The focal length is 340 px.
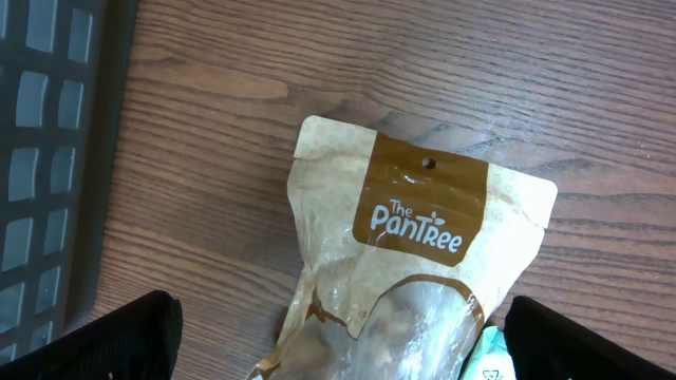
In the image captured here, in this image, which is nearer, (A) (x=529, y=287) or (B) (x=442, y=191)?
(B) (x=442, y=191)

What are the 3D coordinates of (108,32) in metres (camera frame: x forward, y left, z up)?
(0.202, 0.138, 0.095)

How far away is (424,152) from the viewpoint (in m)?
0.20

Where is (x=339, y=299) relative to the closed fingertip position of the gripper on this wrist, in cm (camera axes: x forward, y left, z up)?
(9.1, -0.1, -2.5)

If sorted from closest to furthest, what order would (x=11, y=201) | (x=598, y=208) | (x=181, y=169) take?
(x=11, y=201), (x=598, y=208), (x=181, y=169)

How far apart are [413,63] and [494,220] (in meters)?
0.10

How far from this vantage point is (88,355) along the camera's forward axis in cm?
6.5

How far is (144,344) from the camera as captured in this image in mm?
83

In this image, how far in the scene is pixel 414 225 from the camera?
0.602 ft

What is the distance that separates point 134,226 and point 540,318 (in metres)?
0.26

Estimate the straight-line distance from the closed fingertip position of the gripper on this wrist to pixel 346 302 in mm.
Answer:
94

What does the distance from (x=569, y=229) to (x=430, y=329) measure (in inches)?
4.10

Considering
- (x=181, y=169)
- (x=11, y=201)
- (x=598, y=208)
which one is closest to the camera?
(x=11, y=201)

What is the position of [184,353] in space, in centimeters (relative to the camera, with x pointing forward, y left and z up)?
(25.2, 11.5, -12.0)

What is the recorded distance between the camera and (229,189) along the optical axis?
0.763ft

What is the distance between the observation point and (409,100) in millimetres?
210

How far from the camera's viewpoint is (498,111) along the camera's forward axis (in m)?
0.20

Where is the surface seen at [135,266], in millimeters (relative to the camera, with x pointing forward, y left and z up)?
(250, 150, -56)

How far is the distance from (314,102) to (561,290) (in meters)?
0.19

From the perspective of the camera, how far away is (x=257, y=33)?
21.8 cm

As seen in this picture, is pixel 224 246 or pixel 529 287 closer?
pixel 529 287

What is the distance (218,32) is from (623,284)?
0.30 metres

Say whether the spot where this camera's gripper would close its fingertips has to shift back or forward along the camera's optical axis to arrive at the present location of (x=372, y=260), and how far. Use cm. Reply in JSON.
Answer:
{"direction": "forward", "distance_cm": 8.8}

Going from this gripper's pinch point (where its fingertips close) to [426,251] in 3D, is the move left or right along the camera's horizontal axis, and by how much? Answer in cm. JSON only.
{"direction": "right", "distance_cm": 4.8}

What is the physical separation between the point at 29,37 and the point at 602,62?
0.29 meters

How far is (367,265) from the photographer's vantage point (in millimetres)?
183

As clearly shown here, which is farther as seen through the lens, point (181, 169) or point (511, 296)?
point (181, 169)
